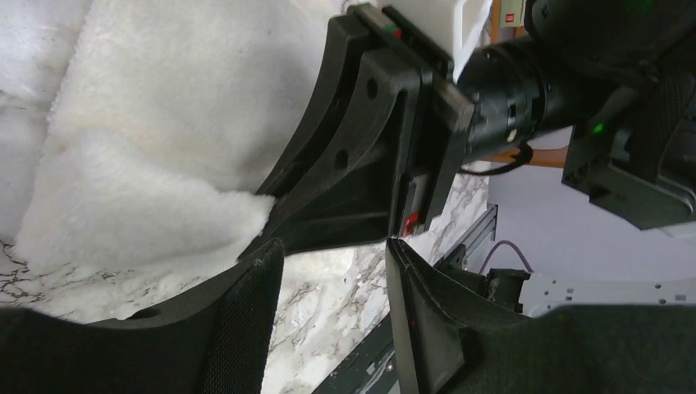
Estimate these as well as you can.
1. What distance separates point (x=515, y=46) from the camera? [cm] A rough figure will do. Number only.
17
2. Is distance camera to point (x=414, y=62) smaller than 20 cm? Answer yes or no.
Yes.
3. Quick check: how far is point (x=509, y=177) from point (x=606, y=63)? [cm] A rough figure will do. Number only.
67
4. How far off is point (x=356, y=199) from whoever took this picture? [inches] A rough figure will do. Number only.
7
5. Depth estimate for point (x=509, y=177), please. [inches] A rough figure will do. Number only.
31
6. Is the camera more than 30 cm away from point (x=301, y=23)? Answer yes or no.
No.
